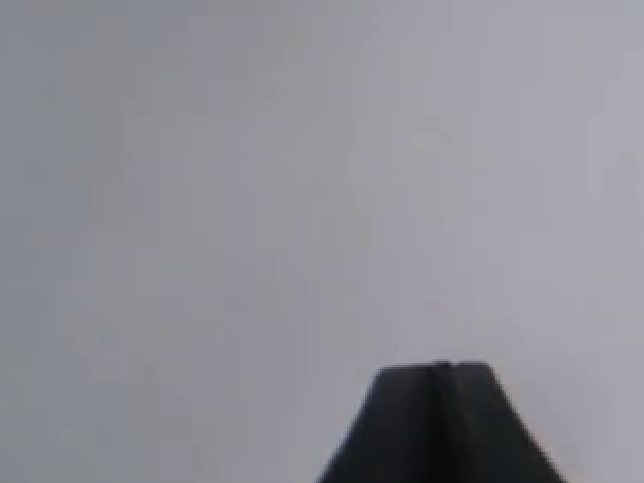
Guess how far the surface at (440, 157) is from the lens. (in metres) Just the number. 0.618
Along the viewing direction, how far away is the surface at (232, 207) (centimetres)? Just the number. 61.0
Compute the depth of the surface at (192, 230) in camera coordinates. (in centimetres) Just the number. 61.1
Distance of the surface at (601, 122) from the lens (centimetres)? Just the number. 62.6
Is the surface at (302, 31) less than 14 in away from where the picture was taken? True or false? False.
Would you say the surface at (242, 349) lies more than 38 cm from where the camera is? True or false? True.
